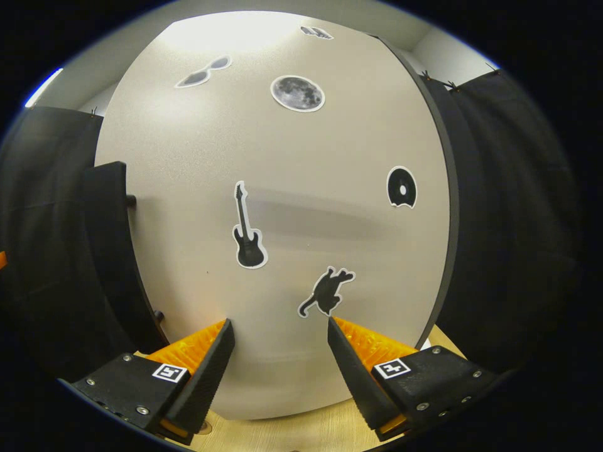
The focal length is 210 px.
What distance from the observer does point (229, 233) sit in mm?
130

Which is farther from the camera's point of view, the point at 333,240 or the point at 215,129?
the point at 333,240

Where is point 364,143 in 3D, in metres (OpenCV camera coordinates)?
(0.061, -0.086, 0.167)

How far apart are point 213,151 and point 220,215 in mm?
52

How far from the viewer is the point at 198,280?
0.408 ft

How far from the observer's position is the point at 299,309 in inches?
6.11

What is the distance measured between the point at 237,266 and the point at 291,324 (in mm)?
76

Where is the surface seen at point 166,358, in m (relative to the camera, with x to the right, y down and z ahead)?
(-0.071, 0.083, 0.068)

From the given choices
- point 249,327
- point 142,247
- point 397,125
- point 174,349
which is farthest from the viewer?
point 397,125

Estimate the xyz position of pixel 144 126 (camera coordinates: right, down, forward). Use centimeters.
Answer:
(-11.3, -8.7, 9.8)

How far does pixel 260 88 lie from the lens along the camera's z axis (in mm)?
128

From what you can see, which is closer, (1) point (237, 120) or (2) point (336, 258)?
(1) point (237, 120)

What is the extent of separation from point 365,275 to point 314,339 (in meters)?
0.08

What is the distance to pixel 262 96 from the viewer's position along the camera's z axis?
130 mm

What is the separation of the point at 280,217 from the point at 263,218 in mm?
12

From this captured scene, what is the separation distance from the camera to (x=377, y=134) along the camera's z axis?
6.81 inches

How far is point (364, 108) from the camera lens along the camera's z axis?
0.17 meters

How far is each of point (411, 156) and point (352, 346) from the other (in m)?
0.22

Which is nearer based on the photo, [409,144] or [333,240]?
[333,240]

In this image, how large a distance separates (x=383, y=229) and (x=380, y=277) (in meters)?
0.05

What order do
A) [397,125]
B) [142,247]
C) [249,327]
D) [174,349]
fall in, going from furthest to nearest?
[397,125] → [249,327] → [142,247] → [174,349]

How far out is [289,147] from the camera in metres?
0.14

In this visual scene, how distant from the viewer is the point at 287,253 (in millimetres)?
147
